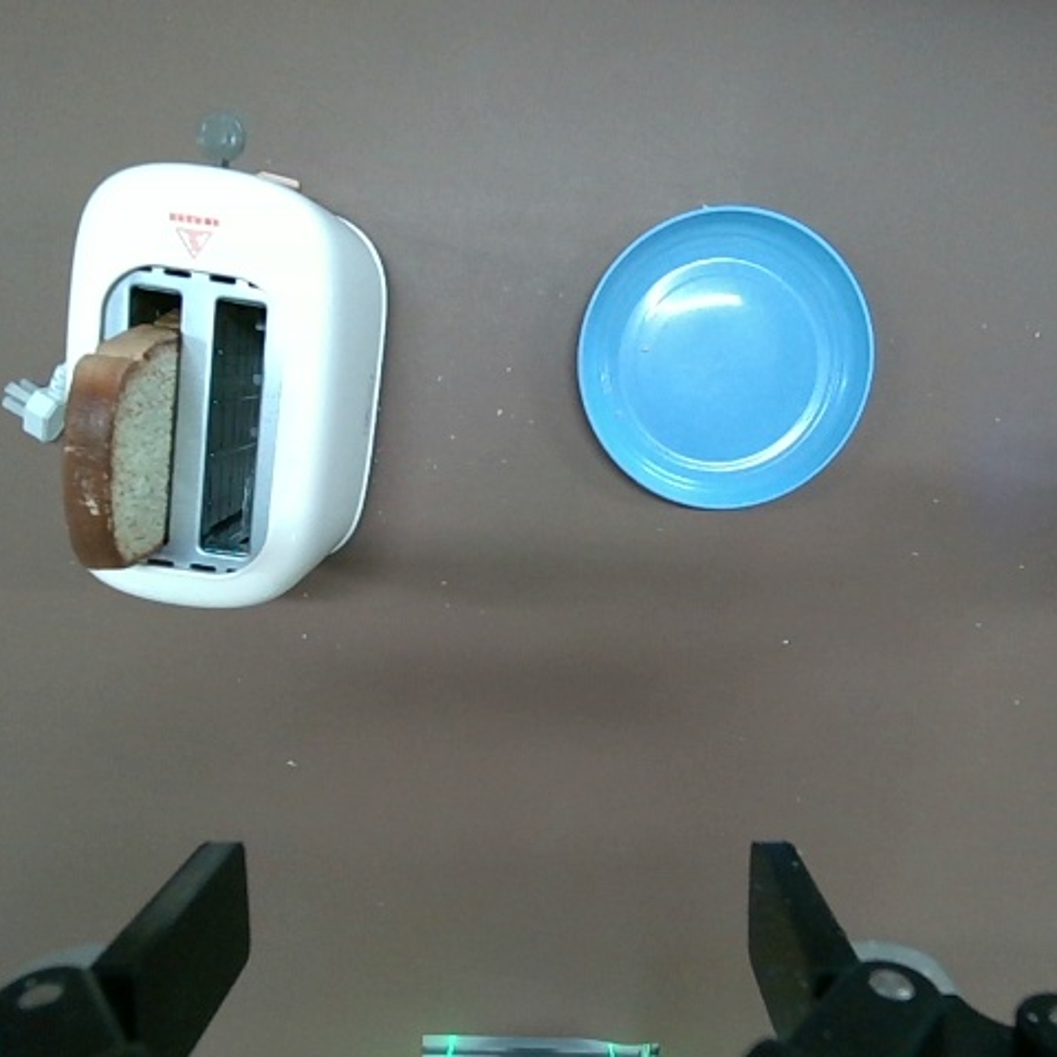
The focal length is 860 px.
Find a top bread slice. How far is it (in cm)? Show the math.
Pixel: (120, 417)
Endpoints: (110, 566), (126, 331)
Apparent size = sqrt((126 - 110)**2 + (566 - 331)**2) = 236 px
Real size ~ 10.6 cm
Depth = focal length * real size / apparent size = 860 * 10.6 / 236 = 38.6 cm
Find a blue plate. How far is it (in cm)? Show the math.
Pixel: (727, 351)
Endpoints: (726, 208), (726, 507)
Apparent size = 507 - 208 = 299 px
Real size ~ 19.8 cm
Depth = focal length * real size / apparent size = 860 * 19.8 / 299 = 56.9 cm
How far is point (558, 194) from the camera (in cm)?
56.5
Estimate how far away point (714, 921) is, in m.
0.69
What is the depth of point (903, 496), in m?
0.62
